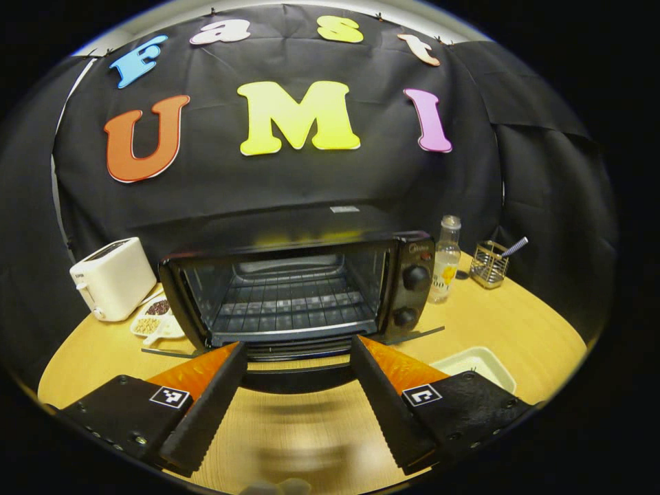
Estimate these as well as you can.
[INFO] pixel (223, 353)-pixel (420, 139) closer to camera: pixel (223, 353)
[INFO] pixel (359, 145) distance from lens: 22.5 inches
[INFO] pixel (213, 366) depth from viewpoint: 3.7 inches
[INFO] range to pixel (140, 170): 16.1 inches
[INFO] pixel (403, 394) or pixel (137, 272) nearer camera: pixel (403, 394)
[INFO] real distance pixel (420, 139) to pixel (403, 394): 29.4 inches
